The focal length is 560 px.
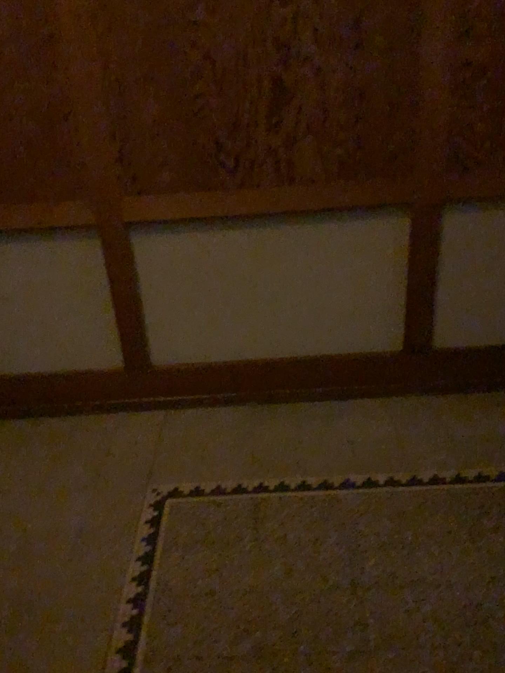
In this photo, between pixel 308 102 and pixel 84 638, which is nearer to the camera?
pixel 84 638

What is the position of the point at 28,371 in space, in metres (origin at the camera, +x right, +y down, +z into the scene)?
(-1.02, 0.19, 2.57)

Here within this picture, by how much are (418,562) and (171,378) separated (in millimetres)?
1308

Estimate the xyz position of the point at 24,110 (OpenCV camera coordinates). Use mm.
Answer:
(-840, -808, 2068)

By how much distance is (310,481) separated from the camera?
2107mm

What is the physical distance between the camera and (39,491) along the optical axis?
2150mm

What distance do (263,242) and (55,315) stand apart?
961 millimetres

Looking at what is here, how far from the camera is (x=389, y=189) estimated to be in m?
2.20

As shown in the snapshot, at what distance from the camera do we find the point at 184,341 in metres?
2.51

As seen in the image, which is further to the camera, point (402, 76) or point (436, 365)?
point (436, 365)

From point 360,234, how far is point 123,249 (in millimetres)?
974

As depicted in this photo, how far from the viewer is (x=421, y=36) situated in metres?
1.97

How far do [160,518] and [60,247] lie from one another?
116 cm

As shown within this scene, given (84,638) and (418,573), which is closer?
(84,638)

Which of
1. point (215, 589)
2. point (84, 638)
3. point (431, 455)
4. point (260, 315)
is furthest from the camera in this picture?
point (260, 315)

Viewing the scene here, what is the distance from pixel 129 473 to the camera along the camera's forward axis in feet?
7.25

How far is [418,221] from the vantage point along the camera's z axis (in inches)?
89.1

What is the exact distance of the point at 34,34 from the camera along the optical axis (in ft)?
6.46

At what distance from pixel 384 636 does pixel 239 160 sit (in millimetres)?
1658

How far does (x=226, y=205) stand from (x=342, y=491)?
1.18 m

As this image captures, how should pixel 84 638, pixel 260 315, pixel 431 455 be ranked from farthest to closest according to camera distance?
1. pixel 260 315
2. pixel 431 455
3. pixel 84 638

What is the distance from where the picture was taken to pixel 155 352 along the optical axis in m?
2.53

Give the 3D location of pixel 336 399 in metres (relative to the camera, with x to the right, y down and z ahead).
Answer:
(0.39, 0.32, 2.56)
